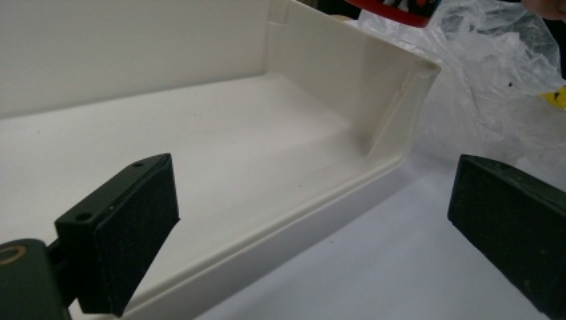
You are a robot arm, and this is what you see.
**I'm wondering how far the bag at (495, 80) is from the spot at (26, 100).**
47.2 cm

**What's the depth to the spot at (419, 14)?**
17.3 cm

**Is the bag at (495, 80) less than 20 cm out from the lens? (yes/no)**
no

